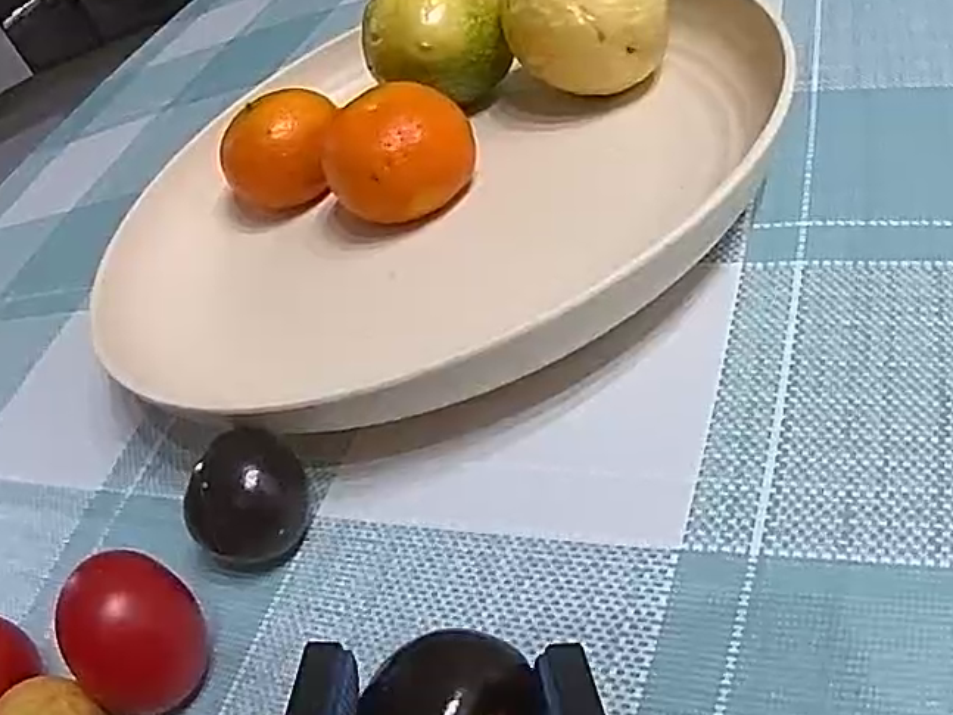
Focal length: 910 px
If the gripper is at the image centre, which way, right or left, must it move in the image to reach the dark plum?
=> left
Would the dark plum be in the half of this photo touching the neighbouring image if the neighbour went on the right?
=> no
